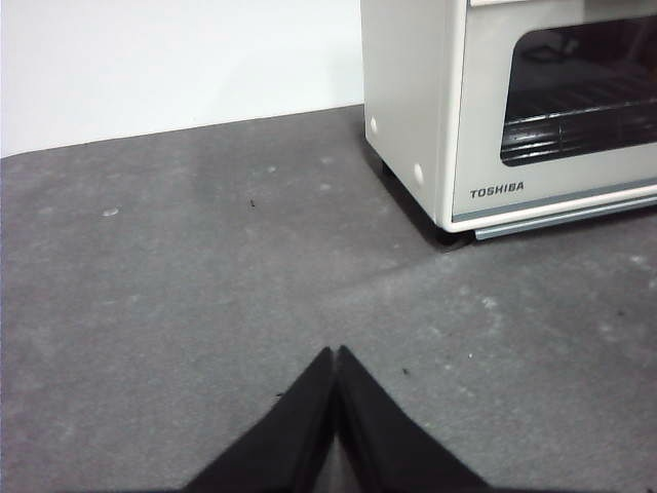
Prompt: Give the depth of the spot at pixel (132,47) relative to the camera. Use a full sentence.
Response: From the viewpoint of this photo, the spot at pixel (132,47) is 23.9 in away.

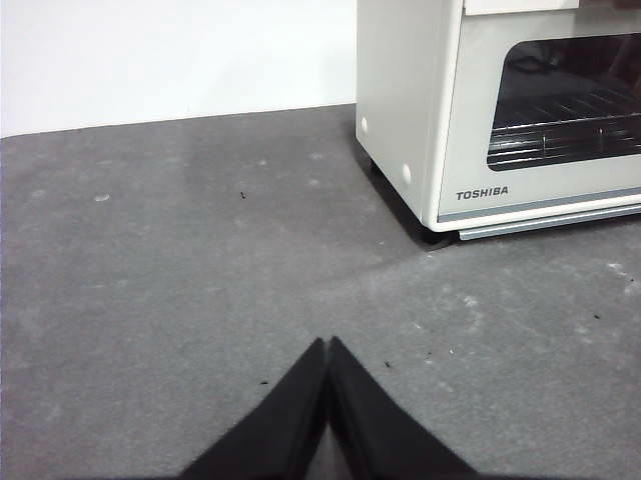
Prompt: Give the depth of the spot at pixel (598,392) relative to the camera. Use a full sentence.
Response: From the viewpoint of this photo, the spot at pixel (598,392) is 10.0 in away.

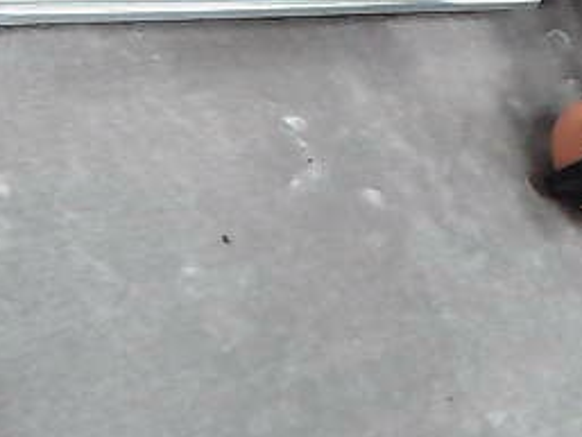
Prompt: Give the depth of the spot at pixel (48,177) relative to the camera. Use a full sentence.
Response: From the viewpoint of this photo, the spot at pixel (48,177) is 14.3 in away.

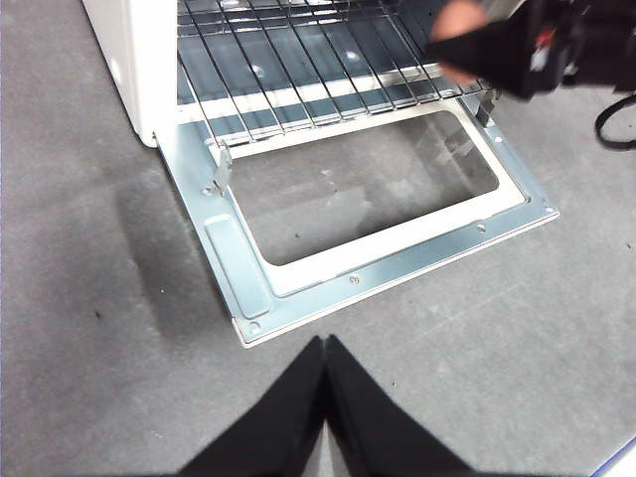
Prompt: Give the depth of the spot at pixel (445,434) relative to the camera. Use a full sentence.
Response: From the viewpoint of this photo, the spot at pixel (445,434) is 12.6 in away.

